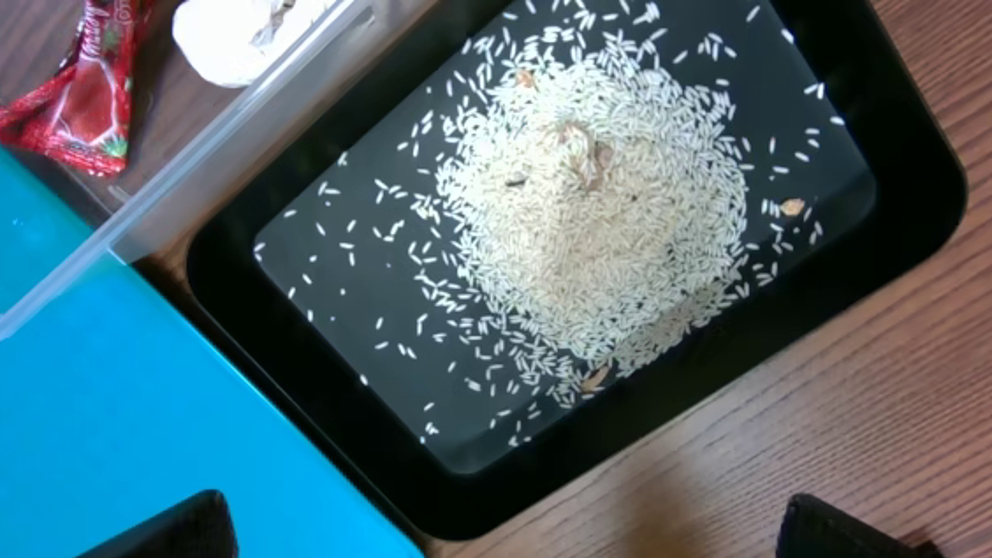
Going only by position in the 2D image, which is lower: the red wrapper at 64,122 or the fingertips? The fingertips.
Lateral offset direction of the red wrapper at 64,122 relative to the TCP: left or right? Left.
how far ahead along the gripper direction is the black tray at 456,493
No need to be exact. Roughly 0.16 metres.
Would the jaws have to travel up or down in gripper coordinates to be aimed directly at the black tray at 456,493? Down.
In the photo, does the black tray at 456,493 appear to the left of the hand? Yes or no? Yes.
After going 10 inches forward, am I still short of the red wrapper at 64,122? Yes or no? No.
